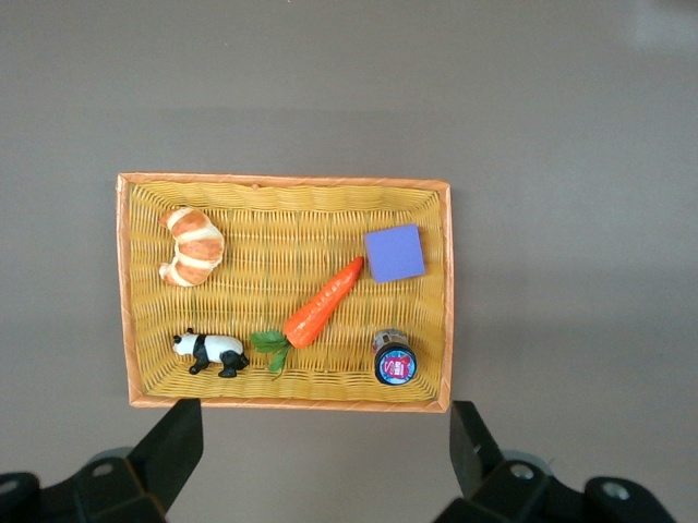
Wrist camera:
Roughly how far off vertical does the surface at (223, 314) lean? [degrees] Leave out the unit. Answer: 89
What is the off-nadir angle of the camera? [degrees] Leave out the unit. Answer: 4
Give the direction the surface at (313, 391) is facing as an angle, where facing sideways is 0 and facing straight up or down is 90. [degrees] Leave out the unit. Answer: 16
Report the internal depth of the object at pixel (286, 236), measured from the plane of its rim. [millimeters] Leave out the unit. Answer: 64
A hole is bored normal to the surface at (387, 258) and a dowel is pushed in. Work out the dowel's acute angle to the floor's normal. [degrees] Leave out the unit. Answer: 0
